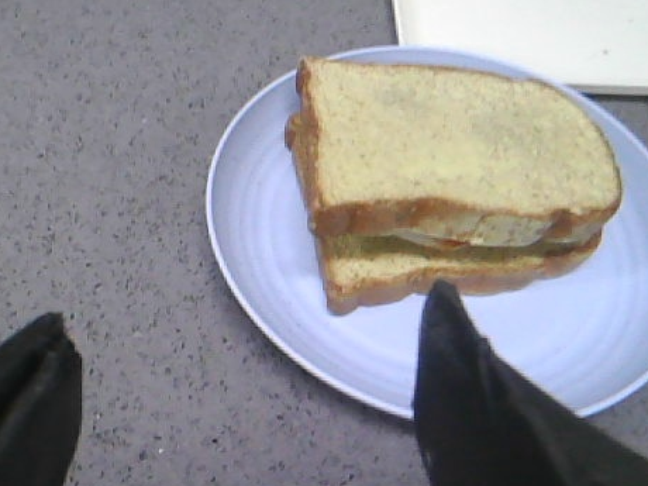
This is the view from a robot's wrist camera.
What's the end-to-end length of the bread near (x=438, y=157)? Use a full sentence.
=> The true length of the bread near (x=438, y=157), not its pixel size, is 151 millimetres.
